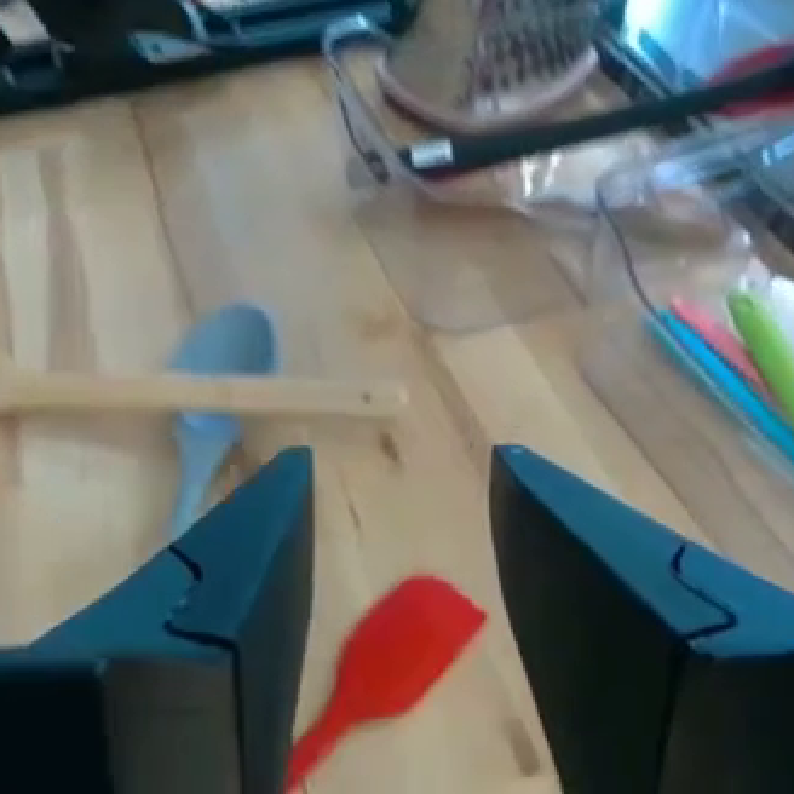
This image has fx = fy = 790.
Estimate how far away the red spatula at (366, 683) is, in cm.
30.0
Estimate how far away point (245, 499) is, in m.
0.086
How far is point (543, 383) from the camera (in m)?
0.409
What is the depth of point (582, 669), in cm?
7.8
